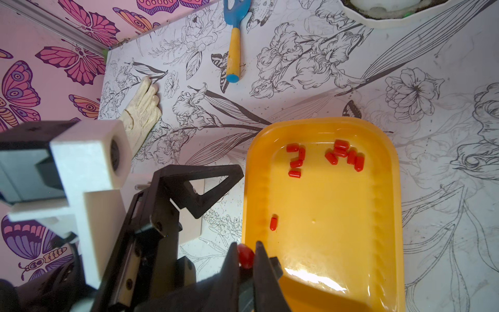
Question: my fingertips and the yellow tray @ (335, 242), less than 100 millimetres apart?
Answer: no

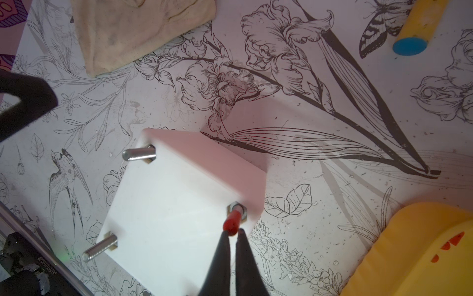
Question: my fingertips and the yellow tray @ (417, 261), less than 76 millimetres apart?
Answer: no

